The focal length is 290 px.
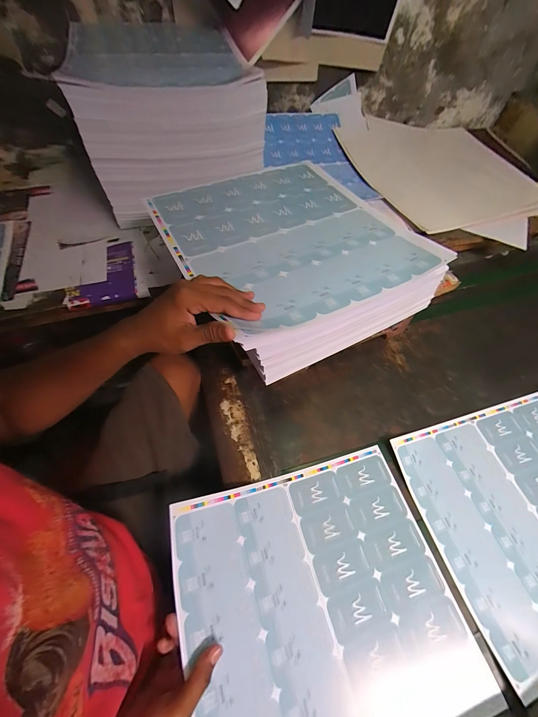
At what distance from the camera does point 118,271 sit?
651mm

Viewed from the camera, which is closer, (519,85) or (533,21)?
(533,21)

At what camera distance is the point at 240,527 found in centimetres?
43.6

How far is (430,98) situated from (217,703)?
160.0 centimetres

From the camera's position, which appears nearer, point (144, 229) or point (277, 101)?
point (144, 229)

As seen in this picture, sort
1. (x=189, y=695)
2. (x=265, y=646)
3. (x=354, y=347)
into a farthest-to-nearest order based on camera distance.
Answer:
(x=354, y=347)
(x=265, y=646)
(x=189, y=695)

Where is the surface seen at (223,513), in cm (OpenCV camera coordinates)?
(-6.9, 23.7, 43.5)

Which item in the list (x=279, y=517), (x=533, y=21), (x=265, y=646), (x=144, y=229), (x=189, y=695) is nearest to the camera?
(x=189, y=695)

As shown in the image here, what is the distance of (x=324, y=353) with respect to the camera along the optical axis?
0.488 m

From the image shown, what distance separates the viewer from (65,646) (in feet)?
0.755

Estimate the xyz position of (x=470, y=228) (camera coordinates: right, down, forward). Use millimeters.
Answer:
(551, -354, 775)

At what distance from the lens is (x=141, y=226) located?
0.729m

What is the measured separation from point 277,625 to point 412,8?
1.437 meters

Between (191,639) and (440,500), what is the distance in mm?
437

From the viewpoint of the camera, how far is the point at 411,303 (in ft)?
1.694

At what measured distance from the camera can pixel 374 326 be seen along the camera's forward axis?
0.507 m

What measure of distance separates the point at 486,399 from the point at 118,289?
826 mm

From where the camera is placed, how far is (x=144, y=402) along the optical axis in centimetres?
49.8

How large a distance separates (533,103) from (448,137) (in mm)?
277

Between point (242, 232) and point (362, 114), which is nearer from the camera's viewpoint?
point (242, 232)

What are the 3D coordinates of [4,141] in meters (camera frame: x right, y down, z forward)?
(-0.815, -0.666, 0.897)

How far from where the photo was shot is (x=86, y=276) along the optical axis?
64.1 cm

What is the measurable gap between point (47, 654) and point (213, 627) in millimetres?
201
